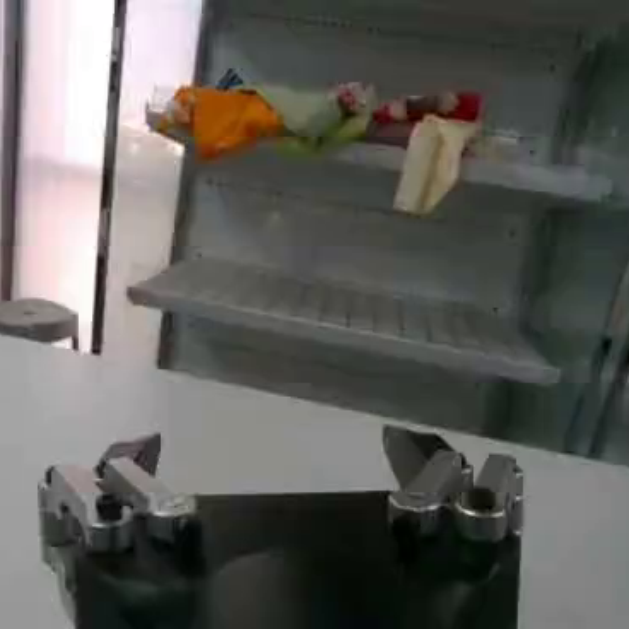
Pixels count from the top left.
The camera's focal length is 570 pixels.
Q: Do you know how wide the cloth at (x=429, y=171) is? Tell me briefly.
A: 10.6 centimetres wide.
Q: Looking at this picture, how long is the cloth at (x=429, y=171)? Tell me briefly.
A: Looks like 18.0 centimetres.
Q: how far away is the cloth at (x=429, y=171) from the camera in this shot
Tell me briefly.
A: Approximately 105.4 centimetres.
